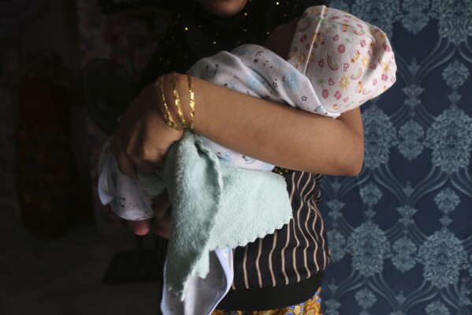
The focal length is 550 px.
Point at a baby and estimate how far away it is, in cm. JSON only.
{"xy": [295, 81], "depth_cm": 71.7}
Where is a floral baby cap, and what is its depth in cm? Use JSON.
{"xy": [342, 58], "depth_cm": 71.4}
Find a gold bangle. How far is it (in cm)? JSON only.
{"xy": [191, 101], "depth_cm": 69.8}
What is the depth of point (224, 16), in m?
0.937
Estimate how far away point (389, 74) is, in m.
0.745
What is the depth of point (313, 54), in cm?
73.6
